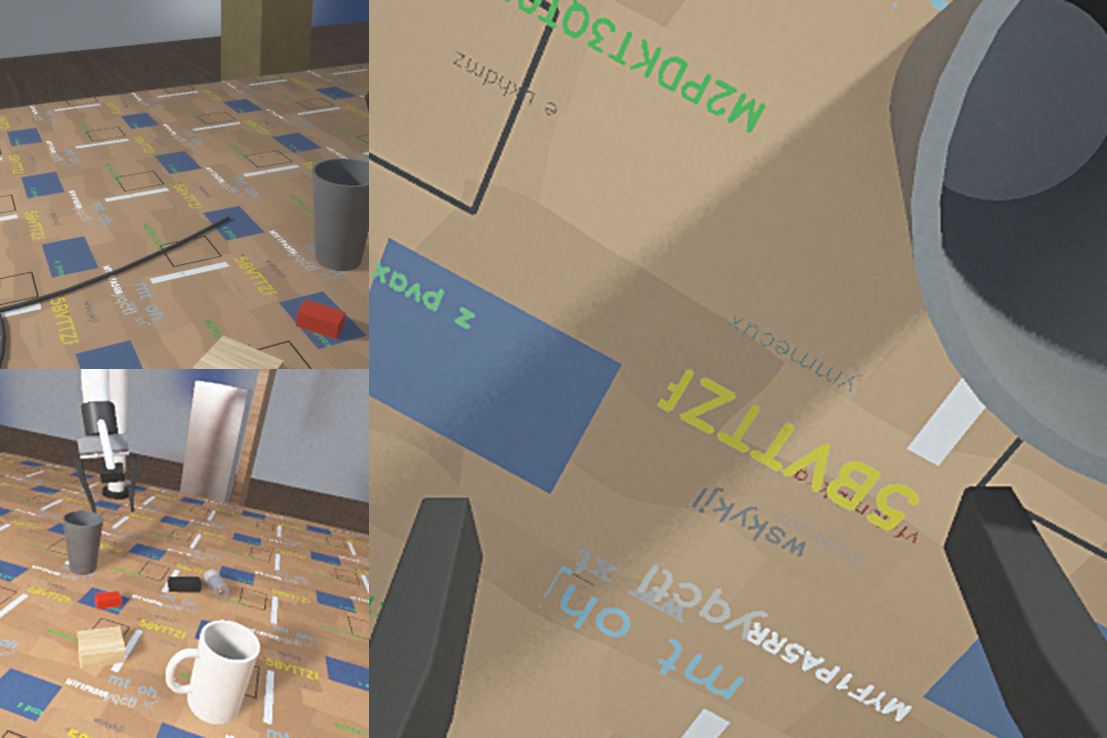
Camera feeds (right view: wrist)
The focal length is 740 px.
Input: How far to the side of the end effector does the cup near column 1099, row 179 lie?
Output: Right by 9.3 cm
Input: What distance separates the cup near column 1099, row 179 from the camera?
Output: 16.8 cm
